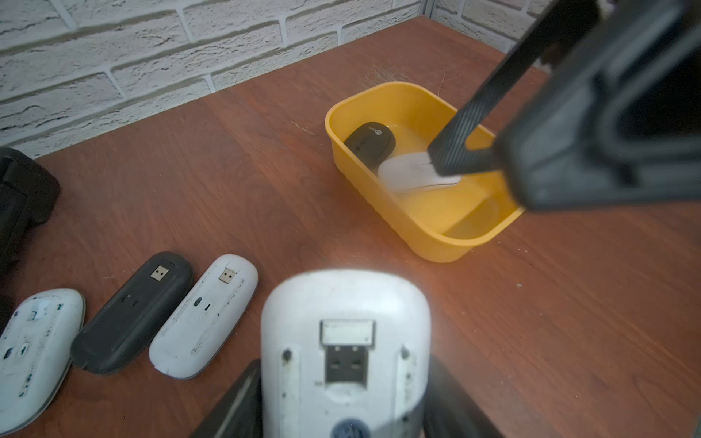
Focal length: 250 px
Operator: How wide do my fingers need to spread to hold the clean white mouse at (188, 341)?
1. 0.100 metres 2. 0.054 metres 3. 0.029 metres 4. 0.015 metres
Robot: 2
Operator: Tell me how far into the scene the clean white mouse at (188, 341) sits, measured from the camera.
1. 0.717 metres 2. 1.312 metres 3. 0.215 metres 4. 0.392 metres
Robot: 3
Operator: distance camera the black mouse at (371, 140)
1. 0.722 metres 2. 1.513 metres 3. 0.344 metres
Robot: 3
